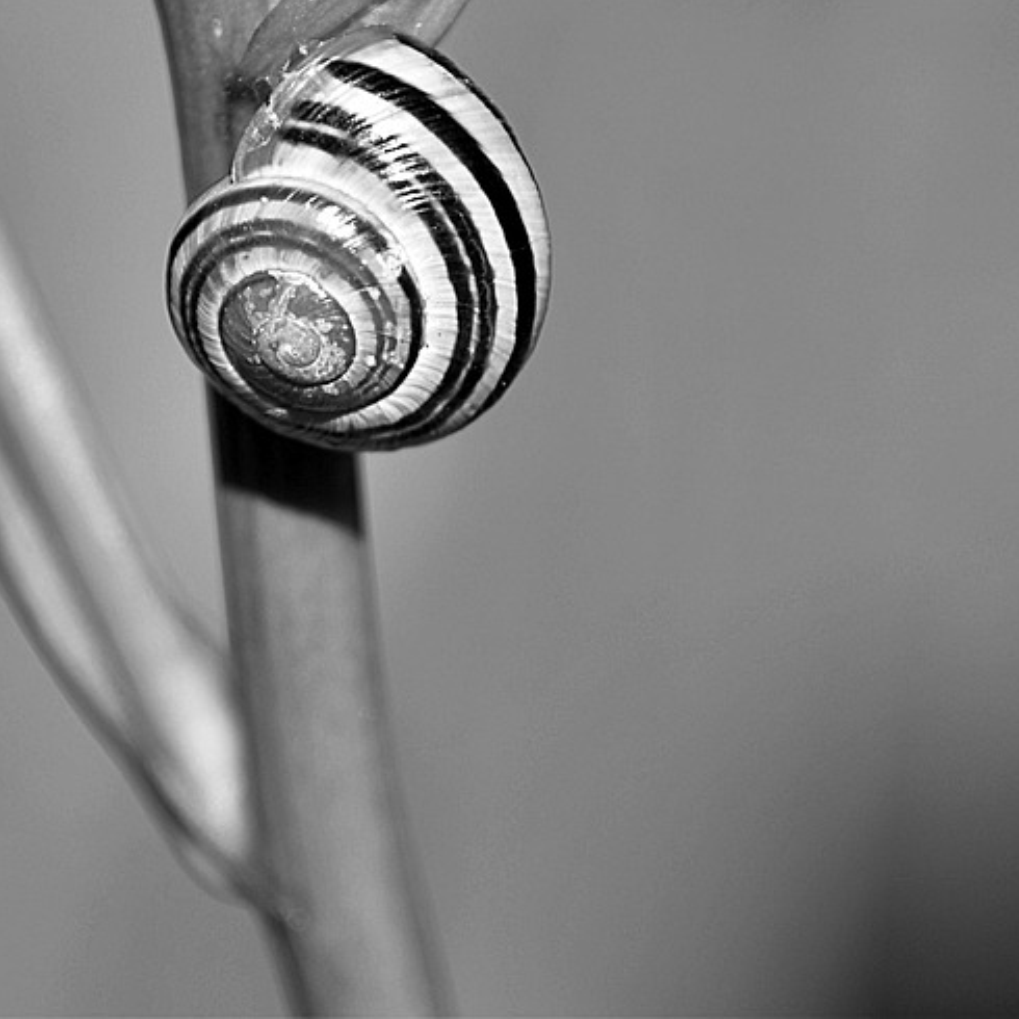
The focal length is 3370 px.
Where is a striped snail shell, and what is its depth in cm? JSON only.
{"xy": [367, 252], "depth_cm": 15.9}
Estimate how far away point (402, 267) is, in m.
0.161
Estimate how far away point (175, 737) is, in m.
0.181
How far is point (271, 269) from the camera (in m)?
0.155
